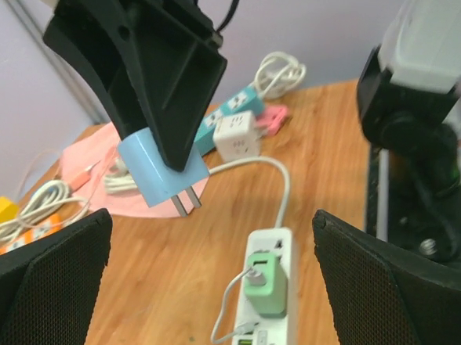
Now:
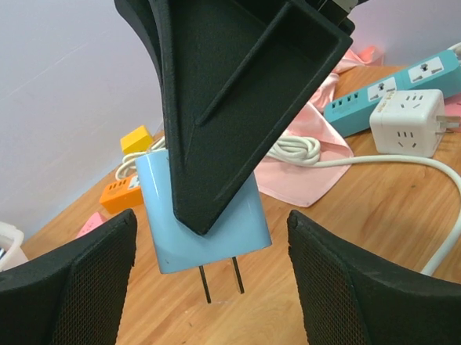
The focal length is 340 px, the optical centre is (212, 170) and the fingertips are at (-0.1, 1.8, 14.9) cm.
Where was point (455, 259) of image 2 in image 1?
[291, 209]
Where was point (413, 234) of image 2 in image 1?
[264, 204]
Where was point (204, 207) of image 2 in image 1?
[180, 154]
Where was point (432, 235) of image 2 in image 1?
[274, 200]
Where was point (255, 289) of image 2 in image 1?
[169, 286]
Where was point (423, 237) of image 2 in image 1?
[270, 203]
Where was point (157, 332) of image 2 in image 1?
out of view
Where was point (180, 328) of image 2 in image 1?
out of view
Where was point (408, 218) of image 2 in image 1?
[258, 195]
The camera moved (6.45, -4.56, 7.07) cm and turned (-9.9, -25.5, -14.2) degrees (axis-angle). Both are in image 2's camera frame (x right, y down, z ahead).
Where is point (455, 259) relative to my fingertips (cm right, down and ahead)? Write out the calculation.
In image 1: (291, 209)
Lens distortion: small
With the camera's turn undone = (291, 209) rotated by (9.9, 25.5, 14.2) degrees = (471, 196)
Disparity in y = 196 − 259 = -63 px
Pixels from centre = 196 − 170 = 26 px
Depth = (focal length × move down − pixels from centre × move ahead) ÷ disparity = (340 × (-4.56) − 26 × 7.07) ÷ (-63) = (-1550.4 − 183.82) ÷ (-63) = -1734.22 ÷ (-63) = 27.5 cm
Right of the camera ≈ 19.9 cm
Down from the camera ≈ 7.3 cm
Offset = (right, down, depth) − fingertips = (19.9, 7.3, 27.5) − (-0.1, 1.8, 14.9) = (20.0, 5.5, 12.6) cm
Between the fingers? no
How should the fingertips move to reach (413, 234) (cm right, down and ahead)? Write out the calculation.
In image 1: (264, 204)
Lens distortion: small
With the camera's turn undone = (264, 204) rotated by (9.9, 25.5, 14.2) degrees = (436, 181)
Disparity in y = 181 − 234 = -53 px
Pixels from centre = 181 − 170 = 11 px
Depth = (focal length × move down − pixels from centre × move ahead) ÷ disparity = (340 × (-4.56) − 11 × 7.07) ÷ (-53) = (-1550.4 − 77.77) ÷ (-53) = -1628.17 ÷ (-53) = 30.7 cm
Right of the camera ≈ 18.3 cm
Down from the camera ≈ 5.8 cm
Offset = (right, down, depth) − fingertips = (18.3, 5.8, 30.7) − (-0.1, 1.8, 14.9) = (18.4, 4.0, 15.8) cm
Between the fingers? no
